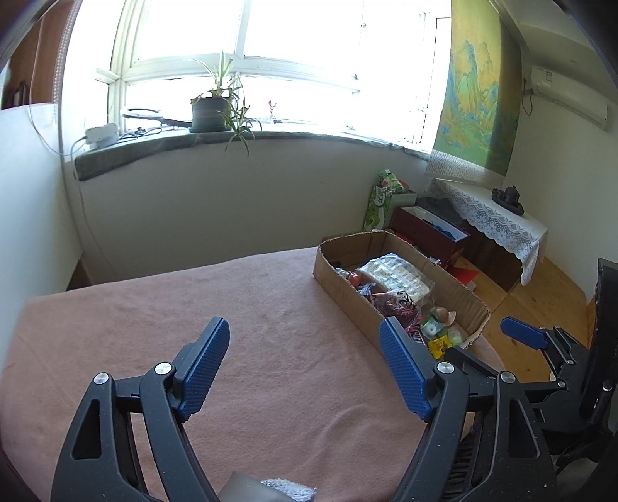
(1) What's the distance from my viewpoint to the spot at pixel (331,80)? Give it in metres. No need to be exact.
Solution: Approximately 1.29 m
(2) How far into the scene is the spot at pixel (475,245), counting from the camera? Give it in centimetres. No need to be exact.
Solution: Approximately 121 cm
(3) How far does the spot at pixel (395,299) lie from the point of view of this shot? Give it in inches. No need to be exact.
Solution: Approximately 11 in
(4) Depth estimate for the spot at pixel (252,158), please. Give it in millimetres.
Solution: Approximately 691 mm
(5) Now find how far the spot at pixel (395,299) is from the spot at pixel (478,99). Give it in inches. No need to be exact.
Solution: Approximately 61 in
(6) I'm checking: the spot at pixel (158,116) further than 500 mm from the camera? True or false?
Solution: True
